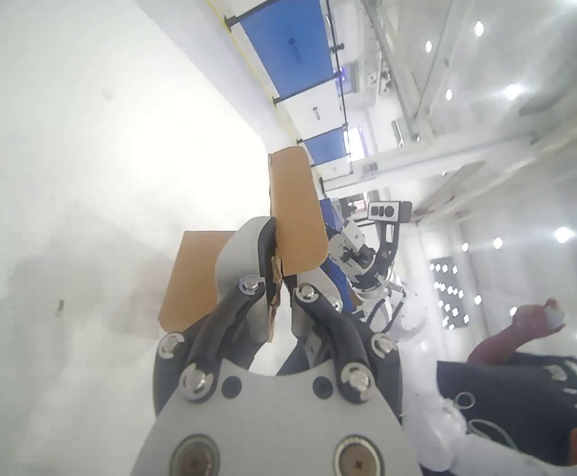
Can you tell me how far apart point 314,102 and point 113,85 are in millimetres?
4263

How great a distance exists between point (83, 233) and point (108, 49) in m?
0.214

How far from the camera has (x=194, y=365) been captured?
6.2cm

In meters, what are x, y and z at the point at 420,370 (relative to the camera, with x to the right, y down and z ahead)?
(0.252, 0.239, 0.372)

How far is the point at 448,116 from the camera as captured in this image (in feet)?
17.259

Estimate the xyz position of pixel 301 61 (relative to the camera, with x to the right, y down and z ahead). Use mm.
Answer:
(307, -2528, 2988)

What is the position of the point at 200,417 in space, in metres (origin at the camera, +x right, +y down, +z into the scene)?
(-0.020, 0.046, 0.053)

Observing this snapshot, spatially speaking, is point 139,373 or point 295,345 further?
point 295,345

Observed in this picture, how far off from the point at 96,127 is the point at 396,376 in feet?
0.958

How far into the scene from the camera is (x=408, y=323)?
0.369 m

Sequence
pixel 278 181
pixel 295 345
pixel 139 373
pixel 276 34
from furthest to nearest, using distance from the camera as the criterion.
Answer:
pixel 276 34 > pixel 295 345 > pixel 139 373 > pixel 278 181

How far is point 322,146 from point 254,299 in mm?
5437

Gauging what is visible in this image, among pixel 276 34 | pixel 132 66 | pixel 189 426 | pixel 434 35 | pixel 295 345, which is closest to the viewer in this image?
pixel 189 426

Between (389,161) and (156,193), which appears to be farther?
(389,161)

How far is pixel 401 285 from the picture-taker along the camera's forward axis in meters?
0.376

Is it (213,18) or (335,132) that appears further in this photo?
(335,132)

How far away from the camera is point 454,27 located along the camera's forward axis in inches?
136.90

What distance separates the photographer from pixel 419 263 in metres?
6.611

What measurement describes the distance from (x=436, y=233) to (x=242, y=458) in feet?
27.303

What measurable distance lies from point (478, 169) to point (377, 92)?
3473 mm

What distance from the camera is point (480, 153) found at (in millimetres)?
4780

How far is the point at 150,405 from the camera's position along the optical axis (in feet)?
0.606

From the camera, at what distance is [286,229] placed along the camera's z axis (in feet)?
0.420
